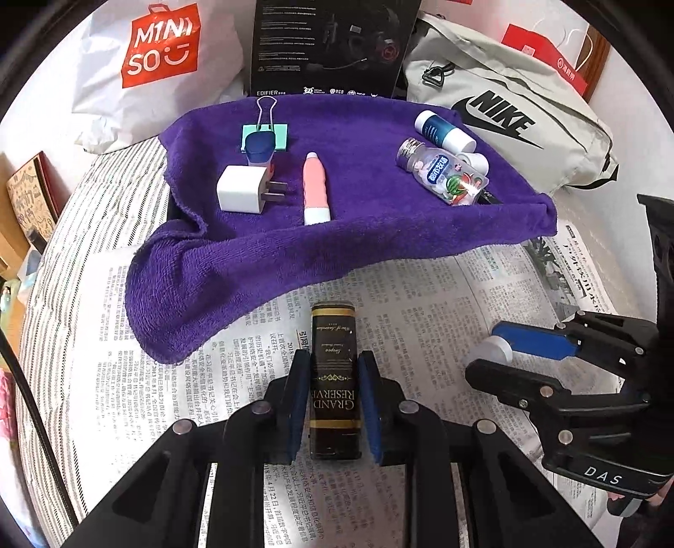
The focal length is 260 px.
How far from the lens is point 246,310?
13.3 centimetres

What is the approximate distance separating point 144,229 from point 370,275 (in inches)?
6.70

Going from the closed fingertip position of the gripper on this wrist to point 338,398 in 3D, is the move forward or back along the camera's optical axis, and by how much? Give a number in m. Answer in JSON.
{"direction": "back", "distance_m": 0.021}

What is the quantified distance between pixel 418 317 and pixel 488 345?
0.046 metres

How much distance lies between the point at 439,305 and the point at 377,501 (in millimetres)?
120

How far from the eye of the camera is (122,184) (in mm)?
175

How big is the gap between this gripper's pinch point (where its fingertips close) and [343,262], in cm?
5.4

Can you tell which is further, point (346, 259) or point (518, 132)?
point (518, 132)

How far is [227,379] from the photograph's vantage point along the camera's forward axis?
116 millimetres

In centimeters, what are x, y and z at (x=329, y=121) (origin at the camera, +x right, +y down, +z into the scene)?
(-0.4, -19.2, 24.5)

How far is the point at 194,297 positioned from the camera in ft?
0.342

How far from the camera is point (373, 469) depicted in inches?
3.97

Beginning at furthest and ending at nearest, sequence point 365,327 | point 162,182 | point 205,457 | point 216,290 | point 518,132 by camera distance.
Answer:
point 518,132, point 162,182, point 365,327, point 216,290, point 205,457

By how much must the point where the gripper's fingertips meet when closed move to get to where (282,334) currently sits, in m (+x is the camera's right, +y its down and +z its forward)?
(-0.026, -0.013, 0.001)

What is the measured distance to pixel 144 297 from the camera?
3.65 inches

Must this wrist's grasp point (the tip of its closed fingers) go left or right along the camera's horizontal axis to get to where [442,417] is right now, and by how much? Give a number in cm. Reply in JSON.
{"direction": "right", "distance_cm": 5.9}

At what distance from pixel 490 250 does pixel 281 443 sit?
20.9cm

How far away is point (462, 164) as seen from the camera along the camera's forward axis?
0.178m

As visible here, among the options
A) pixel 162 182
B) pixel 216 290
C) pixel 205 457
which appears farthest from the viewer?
pixel 162 182

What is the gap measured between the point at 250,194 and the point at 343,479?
165 mm

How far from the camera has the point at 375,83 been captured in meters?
0.281

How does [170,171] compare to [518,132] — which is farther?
[518,132]

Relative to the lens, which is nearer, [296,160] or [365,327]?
[365,327]

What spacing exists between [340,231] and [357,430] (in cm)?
9.5

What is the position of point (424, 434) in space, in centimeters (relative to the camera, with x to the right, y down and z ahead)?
(2.7, 4.2, 6.5)

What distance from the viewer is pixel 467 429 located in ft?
0.224

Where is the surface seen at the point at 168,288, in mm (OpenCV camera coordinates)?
(-71, -2, 96)
